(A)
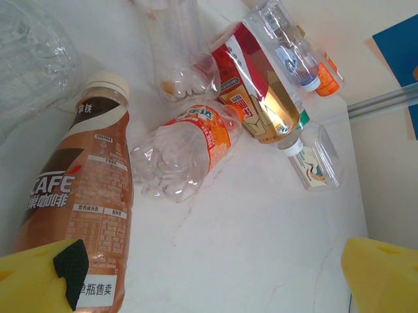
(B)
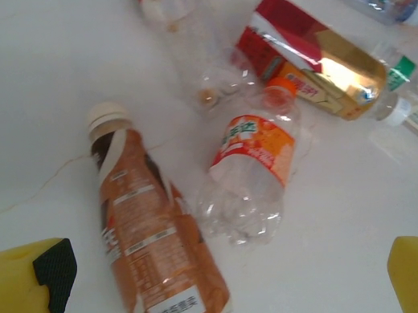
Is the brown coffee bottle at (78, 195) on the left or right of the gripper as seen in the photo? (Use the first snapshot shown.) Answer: Looks like left.
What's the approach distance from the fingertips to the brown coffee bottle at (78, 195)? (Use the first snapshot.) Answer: Approximately 4.3 cm.
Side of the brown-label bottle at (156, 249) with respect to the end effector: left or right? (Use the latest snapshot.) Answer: Left, that's it.
